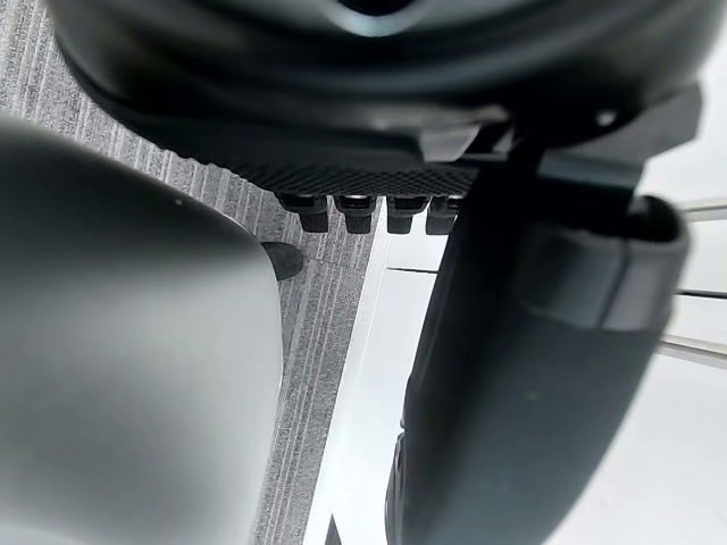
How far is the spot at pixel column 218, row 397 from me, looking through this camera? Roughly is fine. 0.10 m
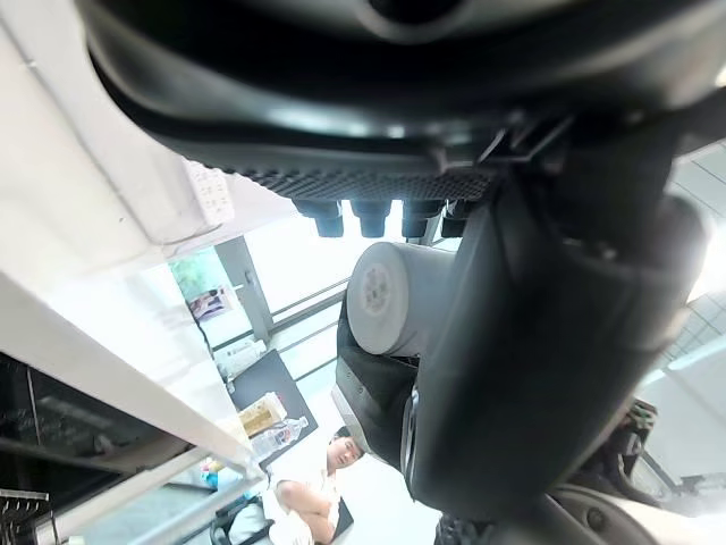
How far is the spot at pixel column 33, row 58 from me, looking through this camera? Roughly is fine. 0.50 m
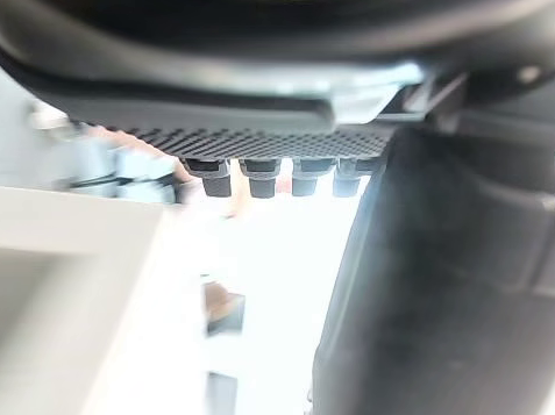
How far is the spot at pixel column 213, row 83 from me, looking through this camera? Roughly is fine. 0.05 m
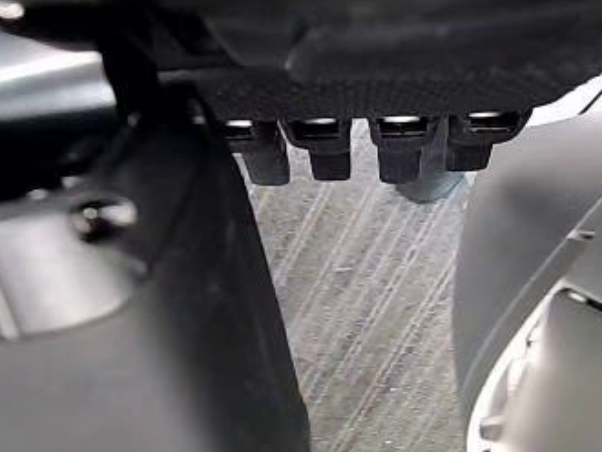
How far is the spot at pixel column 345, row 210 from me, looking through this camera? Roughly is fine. 0.62 m
